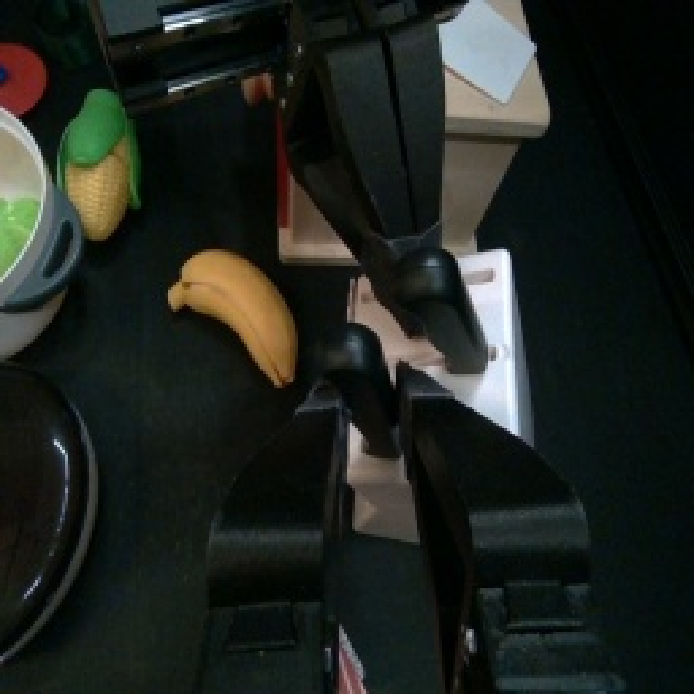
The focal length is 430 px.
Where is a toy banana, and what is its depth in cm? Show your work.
Pixel: (229, 288)
Endpoints: (186, 266), (297, 348)
Size in the image = √((297 − 186)² + (348 − 266)²) = 138 px
Actual size ≈ 7.7 cm
Distance from the camera = focal length × actual size / size in the image = 430 × 7.7 / 138 = 24.0 cm
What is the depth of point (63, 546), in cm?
19.9
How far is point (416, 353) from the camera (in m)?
0.163
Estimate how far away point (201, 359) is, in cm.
26.1
